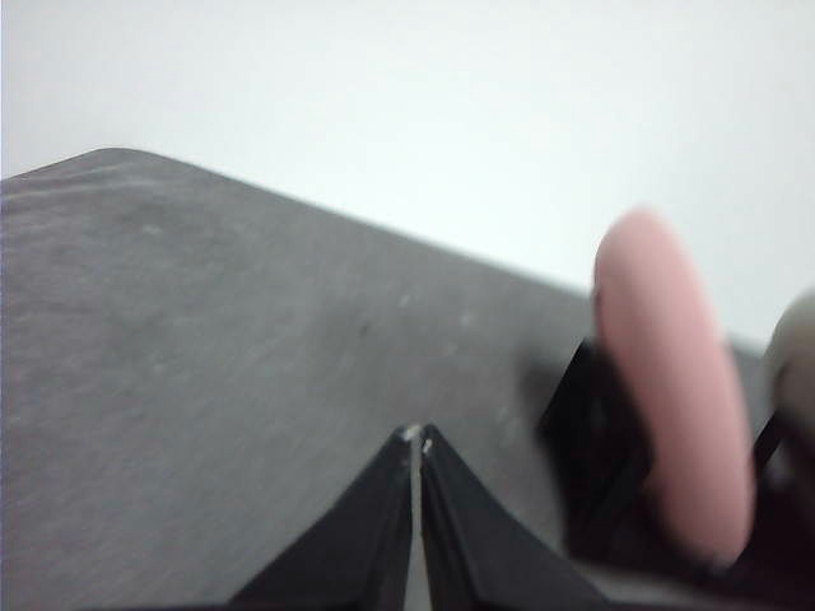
(1) Can you confirm the pink plate near <675, 395> lies to the right of the end effector? Write 1 for yes and 0 for no.
Solution: 1
(2) Aligning with the black rack near <592, 446>. Lateral correction? Vertical correction? Use m. A rough figure will do.
Solution: 0.11 m right, 0.13 m down
(3) How far ahead of the fingertips, along the gripper's axis, is the pink plate near <675, 395>? Use m. A rough figure will do.
Solution: 0.14 m
